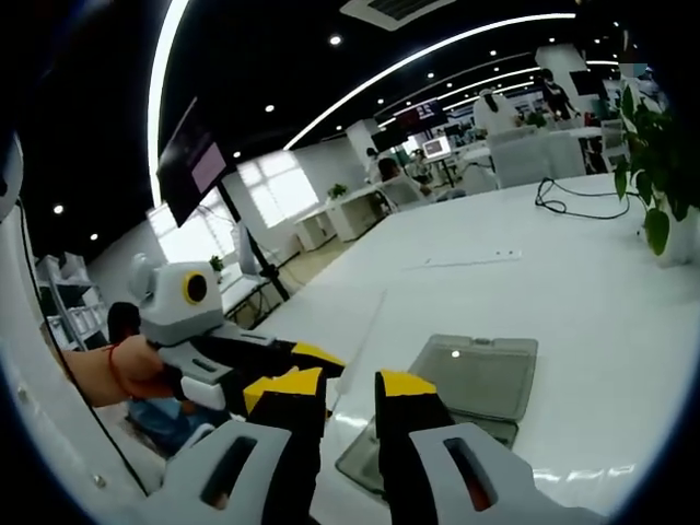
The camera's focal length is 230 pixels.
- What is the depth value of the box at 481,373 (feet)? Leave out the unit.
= 0.8
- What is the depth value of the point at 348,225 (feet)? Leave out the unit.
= 13.1
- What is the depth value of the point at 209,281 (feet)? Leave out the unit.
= 0.6
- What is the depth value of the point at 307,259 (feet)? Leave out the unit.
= 15.0
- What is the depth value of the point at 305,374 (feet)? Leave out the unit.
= 0.3
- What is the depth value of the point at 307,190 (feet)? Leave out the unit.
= 18.6
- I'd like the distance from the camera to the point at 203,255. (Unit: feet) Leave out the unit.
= 13.5
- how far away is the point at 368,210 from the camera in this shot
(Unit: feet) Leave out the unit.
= 14.0
